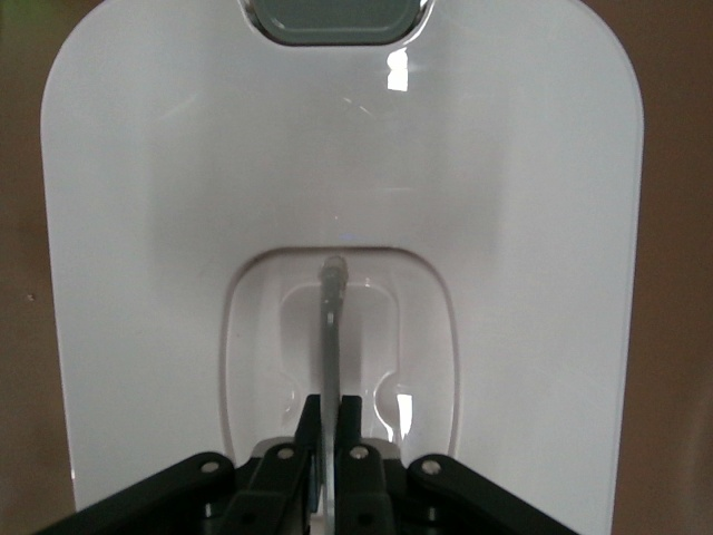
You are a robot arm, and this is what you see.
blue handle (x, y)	No blue handle visible.
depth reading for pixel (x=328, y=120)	0.159m.
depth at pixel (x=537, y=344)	0.168m.
